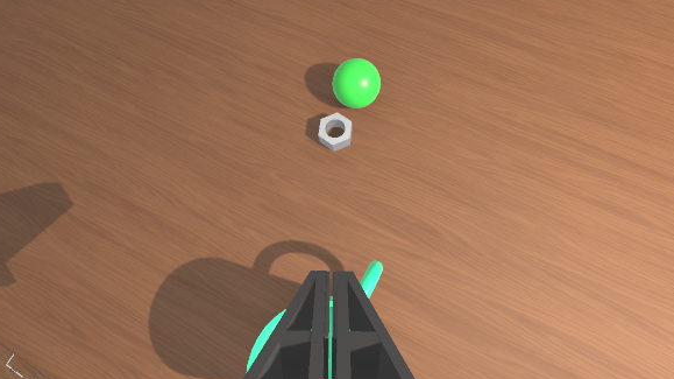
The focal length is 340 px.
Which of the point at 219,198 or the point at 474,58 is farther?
the point at 474,58

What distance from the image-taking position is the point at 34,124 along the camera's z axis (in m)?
0.386

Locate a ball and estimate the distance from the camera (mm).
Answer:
[356, 83], 321 mm

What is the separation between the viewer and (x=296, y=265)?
322mm

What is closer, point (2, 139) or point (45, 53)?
point (2, 139)

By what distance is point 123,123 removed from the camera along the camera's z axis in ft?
1.242

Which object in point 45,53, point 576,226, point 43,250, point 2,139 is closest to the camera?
point 576,226

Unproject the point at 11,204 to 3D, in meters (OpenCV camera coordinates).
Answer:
(-0.347, 0.016, 0.359)

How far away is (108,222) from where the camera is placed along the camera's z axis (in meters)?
0.347

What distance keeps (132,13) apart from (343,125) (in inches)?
12.56

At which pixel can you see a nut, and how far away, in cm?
(332, 124), 35.3 cm

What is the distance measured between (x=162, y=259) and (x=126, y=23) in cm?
30.3

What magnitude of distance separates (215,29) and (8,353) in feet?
4.588

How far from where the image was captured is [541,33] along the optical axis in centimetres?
37.6

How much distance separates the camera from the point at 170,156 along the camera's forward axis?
36.3cm

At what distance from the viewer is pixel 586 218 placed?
317mm

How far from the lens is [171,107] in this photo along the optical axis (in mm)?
380

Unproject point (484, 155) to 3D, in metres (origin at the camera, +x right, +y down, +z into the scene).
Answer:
(0.149, -0.034, 0.340)

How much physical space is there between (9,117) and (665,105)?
2.354ft
